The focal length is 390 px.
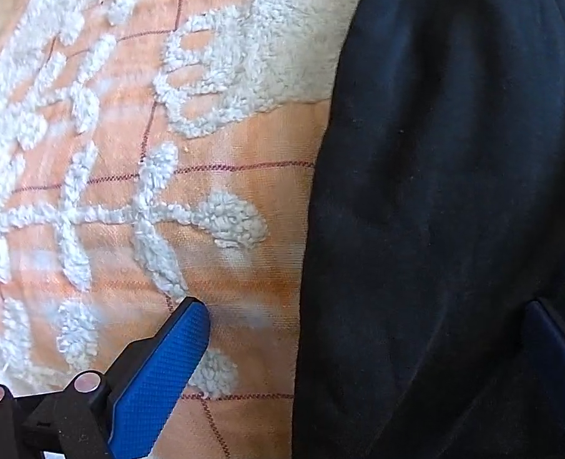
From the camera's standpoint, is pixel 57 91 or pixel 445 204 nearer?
pixel 445 204

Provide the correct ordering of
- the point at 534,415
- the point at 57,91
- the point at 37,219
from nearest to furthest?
the point at 534,415, the point at 37,219, the point at 57,91

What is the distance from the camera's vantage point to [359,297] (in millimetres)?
91

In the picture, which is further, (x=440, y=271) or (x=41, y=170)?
(x=41, y=170)

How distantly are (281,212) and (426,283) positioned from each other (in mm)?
47

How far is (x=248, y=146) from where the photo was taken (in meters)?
0.123

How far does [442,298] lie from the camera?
0.089 m

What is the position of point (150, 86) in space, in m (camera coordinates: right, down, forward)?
(-0.054, -0.054, 0.139)

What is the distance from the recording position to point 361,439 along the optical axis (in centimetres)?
8.5

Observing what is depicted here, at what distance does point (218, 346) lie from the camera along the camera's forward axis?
0.114m

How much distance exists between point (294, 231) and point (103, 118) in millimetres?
91

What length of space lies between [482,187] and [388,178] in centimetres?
2.6

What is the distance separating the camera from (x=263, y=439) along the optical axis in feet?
0.361

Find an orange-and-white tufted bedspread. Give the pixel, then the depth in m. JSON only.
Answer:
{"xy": [126, 125], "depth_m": 0.135}

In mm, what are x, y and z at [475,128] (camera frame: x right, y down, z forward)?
(53, -28, 95)

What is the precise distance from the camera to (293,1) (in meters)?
0.143

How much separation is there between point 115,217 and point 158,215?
17mm

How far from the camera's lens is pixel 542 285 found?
87 millimetres
